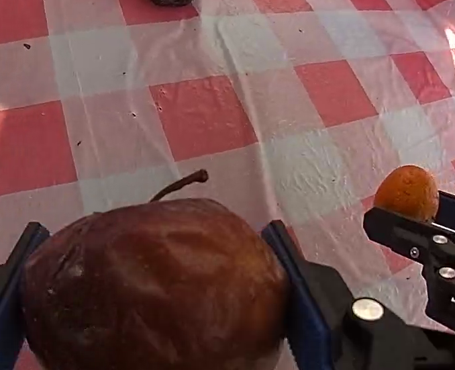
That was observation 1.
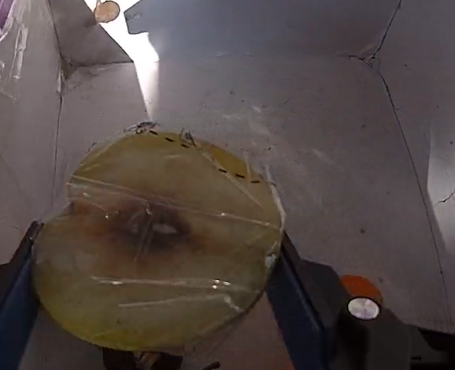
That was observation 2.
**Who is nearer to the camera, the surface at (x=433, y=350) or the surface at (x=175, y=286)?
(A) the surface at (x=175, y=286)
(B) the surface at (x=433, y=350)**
B

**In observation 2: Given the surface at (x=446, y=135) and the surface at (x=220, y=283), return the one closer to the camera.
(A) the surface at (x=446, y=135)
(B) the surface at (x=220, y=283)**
B

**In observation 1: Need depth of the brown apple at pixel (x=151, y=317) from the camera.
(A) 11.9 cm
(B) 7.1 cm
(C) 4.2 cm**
B

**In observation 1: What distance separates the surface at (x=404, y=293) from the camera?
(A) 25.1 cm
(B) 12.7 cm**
A

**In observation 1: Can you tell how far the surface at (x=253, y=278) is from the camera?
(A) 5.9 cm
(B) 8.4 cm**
B

